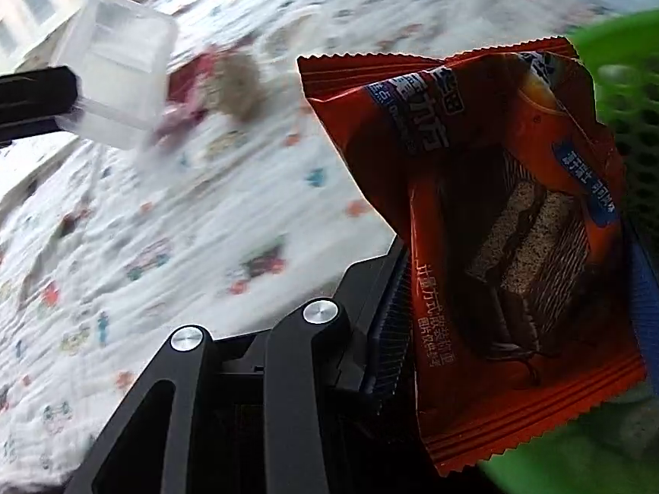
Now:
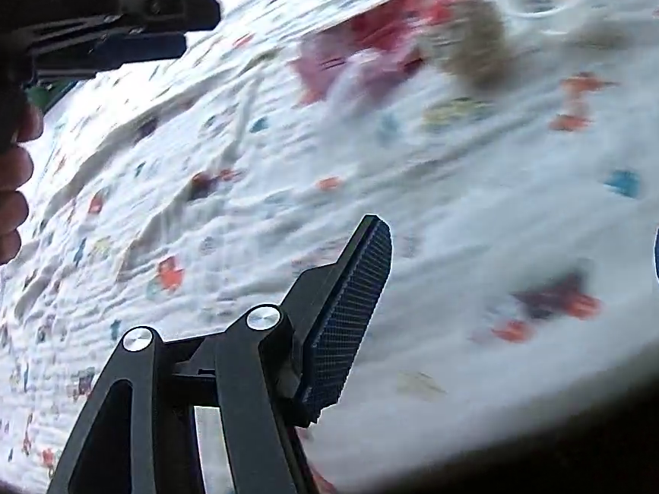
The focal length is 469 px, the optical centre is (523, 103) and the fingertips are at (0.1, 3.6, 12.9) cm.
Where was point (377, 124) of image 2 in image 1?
[177, 159]
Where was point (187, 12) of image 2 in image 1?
[34, 97]
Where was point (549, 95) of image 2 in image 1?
[285, 121]
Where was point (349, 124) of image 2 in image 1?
[160, 162]
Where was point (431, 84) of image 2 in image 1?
[213, 124]
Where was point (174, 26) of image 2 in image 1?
[22, 112]
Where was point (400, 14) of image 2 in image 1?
[194, 73]
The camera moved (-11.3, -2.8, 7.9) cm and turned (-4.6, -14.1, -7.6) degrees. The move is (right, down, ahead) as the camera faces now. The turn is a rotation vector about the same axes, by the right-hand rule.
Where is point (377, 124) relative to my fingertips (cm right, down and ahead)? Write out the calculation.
In image 1: (177, 159)
Lens distortion: too large to triangulate
Depth ≈ 30.1 cm
Right of the camera ≈ -9.7 cm
Down from the camera ≈ 1.4 cm
From the fingertips = (right, down, depth) - fingertips = (-9.7, 1.4, 30.1) - (0.1, 3.6, 12.9) = (-9.8, -2.2, 17.2) cm
Between the fingers? no
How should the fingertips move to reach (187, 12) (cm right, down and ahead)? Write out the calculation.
In image 1: (34, 97)
Lens distortion: too large to triangulate
Depth ≈ 17.0 cm
Right of the camera ≈ -15.3 cm
Down from the camera ≈ -4.2 cm
From the fingertips = (right, down, depth) - fingertips = (-15.3, -4.2, 17.0) - (0.1, 3.6, 12.9) = (-15.4, -7.8, 4.1) cm
Between the fingers? no
